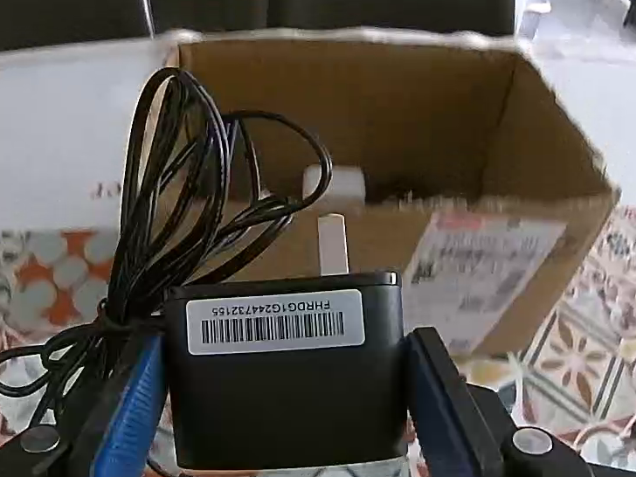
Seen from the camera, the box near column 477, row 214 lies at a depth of 22.6cm.
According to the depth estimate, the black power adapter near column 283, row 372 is 10.8cm from the camera.
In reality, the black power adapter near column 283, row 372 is 5.1cm wide.
